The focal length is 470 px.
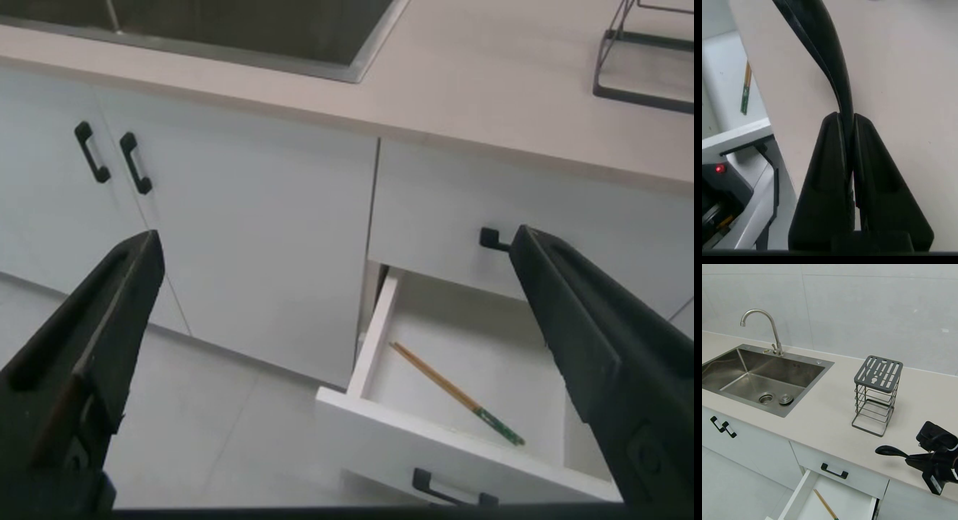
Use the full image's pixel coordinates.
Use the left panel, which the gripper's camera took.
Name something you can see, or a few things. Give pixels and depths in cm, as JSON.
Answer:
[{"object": "stick", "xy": [454, 393], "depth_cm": 74.4}, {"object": "drawer", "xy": [466, 325], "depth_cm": 82.4}]

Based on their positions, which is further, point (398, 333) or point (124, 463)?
point (124, 463)

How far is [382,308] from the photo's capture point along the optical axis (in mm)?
676

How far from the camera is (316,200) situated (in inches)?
24.38

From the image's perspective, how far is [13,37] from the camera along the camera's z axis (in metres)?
0.605

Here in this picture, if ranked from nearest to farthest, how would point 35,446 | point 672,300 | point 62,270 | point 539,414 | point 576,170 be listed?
point 35,446
point 576,170
point 672,300
point 539,414
point 62,270

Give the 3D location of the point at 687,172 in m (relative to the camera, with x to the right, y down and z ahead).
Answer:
(0.309, -0.080, 0.469)

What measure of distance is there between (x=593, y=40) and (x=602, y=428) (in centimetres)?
68.8

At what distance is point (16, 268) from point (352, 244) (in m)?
0.881

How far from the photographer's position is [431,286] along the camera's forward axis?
86.6 cm

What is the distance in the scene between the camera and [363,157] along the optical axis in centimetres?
54.9

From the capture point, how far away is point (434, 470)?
587 millimetres

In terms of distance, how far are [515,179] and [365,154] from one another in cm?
16.0

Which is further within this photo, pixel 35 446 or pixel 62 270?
pixel 62 270

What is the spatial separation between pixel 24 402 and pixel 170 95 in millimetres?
540

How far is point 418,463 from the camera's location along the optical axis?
588mm

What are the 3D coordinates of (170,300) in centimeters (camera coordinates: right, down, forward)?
(-36.4, 8.0, 95.0)

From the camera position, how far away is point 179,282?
881mm
